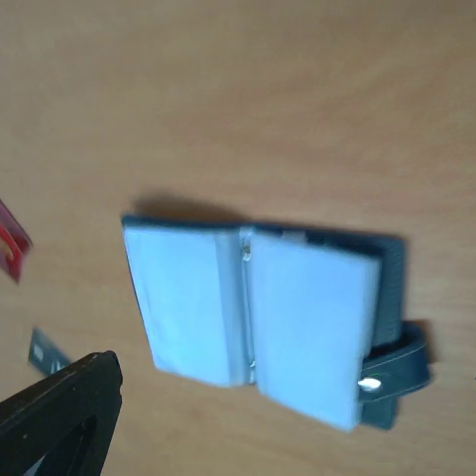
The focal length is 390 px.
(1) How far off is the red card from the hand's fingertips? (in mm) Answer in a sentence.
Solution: The distance from the fingertips to the red card is 313 mm.
